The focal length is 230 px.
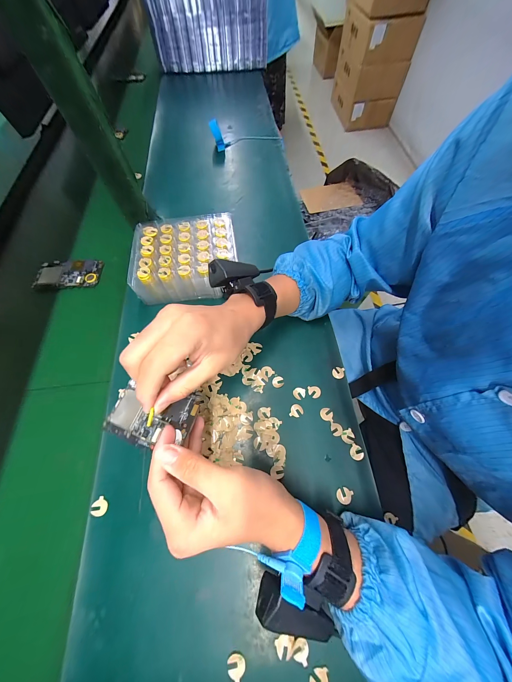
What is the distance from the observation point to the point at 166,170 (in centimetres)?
55.1

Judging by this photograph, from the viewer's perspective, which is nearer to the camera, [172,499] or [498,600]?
[172,499]

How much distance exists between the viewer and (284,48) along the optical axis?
1.481 metres

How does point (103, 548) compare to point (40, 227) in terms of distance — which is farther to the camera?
point (40, 227)

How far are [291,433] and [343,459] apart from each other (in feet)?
0.241

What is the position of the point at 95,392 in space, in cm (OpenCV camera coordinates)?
(-25.3, 8.1, 35.8)

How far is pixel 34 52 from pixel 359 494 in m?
0.622

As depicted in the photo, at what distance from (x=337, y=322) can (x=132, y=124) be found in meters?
1.278

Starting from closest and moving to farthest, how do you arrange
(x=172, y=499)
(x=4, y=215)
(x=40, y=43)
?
(x=172, y=499) < (x=40, y=43) < (x=4, y=215)

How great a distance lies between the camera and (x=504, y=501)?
0.257 m

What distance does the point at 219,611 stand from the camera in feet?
0.809

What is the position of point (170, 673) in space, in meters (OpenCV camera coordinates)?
(-0.086, 0.336, 0.229)

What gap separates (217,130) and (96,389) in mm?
680

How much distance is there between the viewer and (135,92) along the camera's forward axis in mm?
862

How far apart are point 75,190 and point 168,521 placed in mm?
993

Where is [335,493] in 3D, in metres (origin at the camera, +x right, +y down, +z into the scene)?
(0.099, 0.192, 0.285)

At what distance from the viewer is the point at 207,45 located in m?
0.768

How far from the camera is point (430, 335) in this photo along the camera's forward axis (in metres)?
0.287

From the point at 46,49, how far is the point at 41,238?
76.3 centimetres

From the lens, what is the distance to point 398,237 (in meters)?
0.276

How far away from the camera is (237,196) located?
53.1 centimetres

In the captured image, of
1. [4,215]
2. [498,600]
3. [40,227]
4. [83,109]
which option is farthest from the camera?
[40,227]

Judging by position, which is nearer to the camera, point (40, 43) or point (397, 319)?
point (40, 43)
